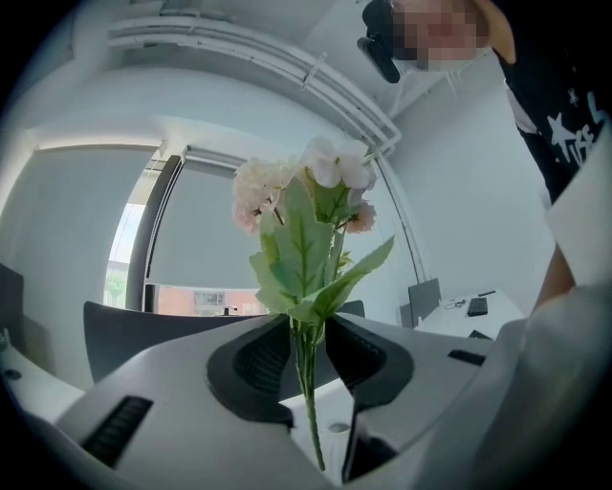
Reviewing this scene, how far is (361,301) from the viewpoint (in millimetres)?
478

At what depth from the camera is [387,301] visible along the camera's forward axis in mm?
727

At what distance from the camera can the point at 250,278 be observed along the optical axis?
1.859 ft

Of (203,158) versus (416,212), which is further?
(416,212)

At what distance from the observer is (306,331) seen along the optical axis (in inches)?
3.81

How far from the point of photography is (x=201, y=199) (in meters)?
0.551

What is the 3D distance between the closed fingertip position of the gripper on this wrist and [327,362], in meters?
0.368

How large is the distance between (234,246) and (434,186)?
6.551ft

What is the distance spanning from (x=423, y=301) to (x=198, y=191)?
1411 millimetres

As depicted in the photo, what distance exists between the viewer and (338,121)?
4.388 feet

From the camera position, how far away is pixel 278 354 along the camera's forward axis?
0.087 m

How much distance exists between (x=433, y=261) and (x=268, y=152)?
1.758 meters

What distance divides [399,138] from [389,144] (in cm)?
15.4

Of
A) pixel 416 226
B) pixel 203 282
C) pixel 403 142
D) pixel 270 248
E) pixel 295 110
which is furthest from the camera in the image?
pixel 403 142

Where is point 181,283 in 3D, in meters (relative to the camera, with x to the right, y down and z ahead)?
(-0.452, 0.142, 0.419)

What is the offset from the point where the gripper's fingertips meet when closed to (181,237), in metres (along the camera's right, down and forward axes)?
(-0.496, -0.080, 0.354)

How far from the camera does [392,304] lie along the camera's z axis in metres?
0.750

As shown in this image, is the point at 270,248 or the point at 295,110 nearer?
the point at 270,248

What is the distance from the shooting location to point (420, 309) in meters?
0.706

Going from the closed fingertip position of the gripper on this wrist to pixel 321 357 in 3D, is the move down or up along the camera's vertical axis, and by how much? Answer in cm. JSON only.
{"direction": "down", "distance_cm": 25.9}

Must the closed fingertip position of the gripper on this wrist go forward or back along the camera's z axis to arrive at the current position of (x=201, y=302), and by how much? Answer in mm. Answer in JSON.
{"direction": "forward", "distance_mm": 352}

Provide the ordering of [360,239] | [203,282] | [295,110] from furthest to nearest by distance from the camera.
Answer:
[295,110] → [360,239] → [203,282]

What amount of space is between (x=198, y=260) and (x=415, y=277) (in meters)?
1.545

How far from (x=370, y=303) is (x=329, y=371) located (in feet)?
1.301

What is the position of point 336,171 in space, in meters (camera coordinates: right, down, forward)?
(0.022, -0.053, 0.098)

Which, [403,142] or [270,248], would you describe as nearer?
[270,248]

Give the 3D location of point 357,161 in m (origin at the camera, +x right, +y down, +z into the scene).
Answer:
(0.039, -0.063, 0.097)
